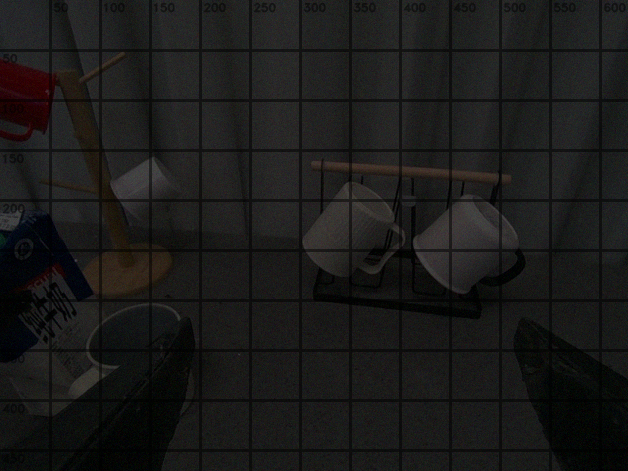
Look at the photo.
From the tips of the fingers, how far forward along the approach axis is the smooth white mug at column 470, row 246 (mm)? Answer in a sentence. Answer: Along the tool axis, the smooth white mug at column 470, row 246 sits beyond the tool tip by 298 millimeters.
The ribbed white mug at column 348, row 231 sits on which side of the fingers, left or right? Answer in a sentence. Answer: To grasp the ribbed white mug at column 348, row 231, the jaws have to slide right.
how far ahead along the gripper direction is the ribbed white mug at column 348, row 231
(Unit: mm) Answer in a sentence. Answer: Looking down the gripper's axis, the fingertips are behind the ribbed white mug at column 348, row 231 by 332 millimeters.
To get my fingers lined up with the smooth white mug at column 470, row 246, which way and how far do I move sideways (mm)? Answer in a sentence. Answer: The left/right gap between the gripper fingers and the smooth white mug at column 470, row 246 measures 165 millimeters right.
